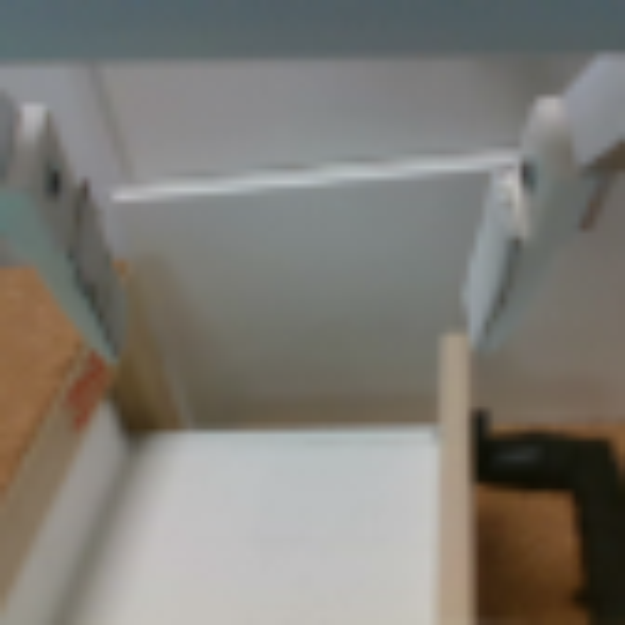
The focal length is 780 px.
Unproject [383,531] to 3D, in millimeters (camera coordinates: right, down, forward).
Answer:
(37, 127, 456)

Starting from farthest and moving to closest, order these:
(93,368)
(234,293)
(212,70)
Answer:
(234,293)
(212,70)
(93,368)

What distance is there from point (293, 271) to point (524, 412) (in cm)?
21.9

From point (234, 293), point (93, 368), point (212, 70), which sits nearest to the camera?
point (93, 368)

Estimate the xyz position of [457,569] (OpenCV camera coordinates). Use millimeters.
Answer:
(63, 118, 361)

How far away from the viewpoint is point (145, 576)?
456mm

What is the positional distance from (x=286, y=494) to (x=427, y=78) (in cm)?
28.2

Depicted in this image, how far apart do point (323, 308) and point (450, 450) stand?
0.203 metres

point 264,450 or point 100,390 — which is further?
point 264,450

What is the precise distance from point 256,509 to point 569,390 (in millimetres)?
272

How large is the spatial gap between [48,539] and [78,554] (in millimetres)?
38

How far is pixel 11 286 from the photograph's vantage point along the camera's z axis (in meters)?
0.511

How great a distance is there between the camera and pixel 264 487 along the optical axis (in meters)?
0.495

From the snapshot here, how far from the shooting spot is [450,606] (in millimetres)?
351

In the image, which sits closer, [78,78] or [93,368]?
[93,368]

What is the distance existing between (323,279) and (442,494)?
22.2 centimetres

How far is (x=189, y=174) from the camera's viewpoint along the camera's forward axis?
55.2cm

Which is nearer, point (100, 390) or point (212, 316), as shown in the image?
point (100, 390)

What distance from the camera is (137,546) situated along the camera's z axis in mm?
473

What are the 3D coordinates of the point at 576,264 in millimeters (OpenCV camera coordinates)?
(177, -34, 544)

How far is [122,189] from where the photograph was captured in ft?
1.804

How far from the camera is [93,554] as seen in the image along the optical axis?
1.553 ft

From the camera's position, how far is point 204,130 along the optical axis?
534 millimetres
